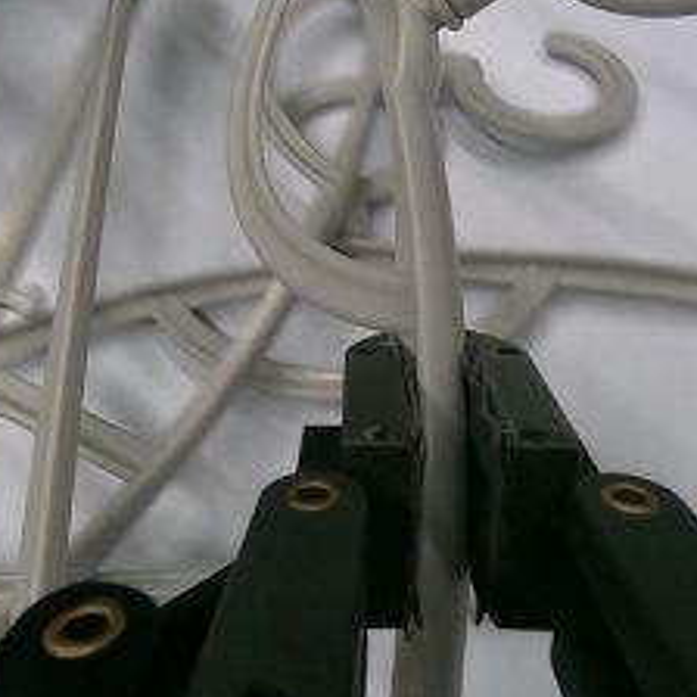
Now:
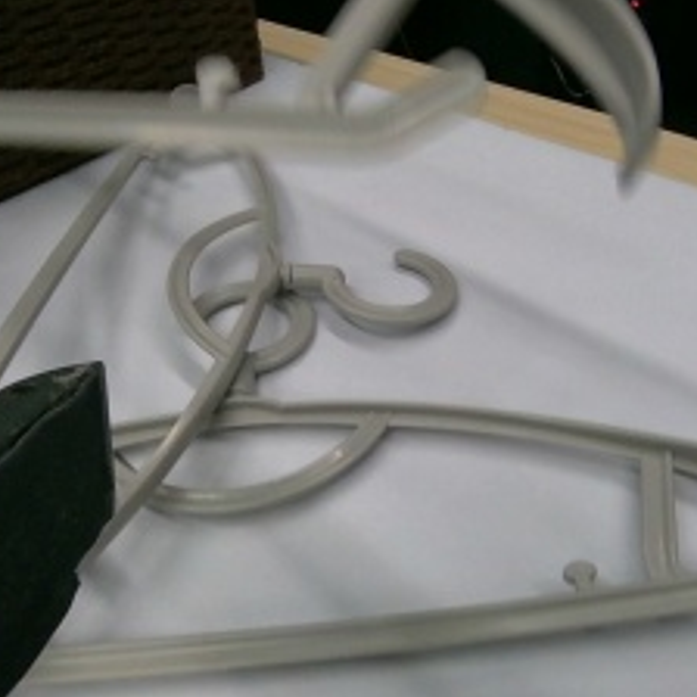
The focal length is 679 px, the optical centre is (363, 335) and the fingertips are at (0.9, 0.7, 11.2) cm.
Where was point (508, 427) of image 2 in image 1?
out of view
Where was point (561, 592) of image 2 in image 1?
out of view
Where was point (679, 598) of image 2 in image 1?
out of view
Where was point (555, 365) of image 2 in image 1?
out of view
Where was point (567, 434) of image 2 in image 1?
out of view
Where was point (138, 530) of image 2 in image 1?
[239, 416]
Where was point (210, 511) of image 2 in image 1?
[329, 397]
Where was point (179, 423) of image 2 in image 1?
[279, 281]
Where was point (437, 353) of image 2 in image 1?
[612, 180]
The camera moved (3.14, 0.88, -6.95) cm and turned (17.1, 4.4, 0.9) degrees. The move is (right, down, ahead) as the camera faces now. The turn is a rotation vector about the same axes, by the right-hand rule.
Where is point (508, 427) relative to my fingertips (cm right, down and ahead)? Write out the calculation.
Match in image 1: out of view, so can't triangulate
Depth by eye ≈ 25.9 cm
Right of the camera = (x - centre x) · depth / focal length = (508 - 363) · 25.9 / 679 = 5.5 cm
Down from the camera = (y - centre y) · depth / focal length = (427 - 335) · 25.9 / 679 = 3.5 cm
From the fingertips = (right, down, depth) - fingertips = (5.5, 3.5, 25.9) - (0.9, 0.7, 11.2) = (4.6, 2.8, 14.7) cm
Would closing now pinch that exact spot? no
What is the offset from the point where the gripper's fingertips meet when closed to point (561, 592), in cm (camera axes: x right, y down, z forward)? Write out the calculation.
Match in image 1: out of view, so can't triangulate
Depth by eye ≈ 20.8 cm
Right of the camera = (x - centre x) · depth / focal length = (561 - 363) · 20.8 / 679 = 6.1 cm
Down from the camera = (y - centre y) · depth / focal length = (592 - 335) · 20.8 / 679 = 7.9 cm
From the fingertips = (right, down, depth) - fingertips = (6.1, 7.9, 20.8) - (0.9, 0.7, 11.2) = (5.2, 7.2, 9.6) cm
Would closing now pinch that exact spot? no
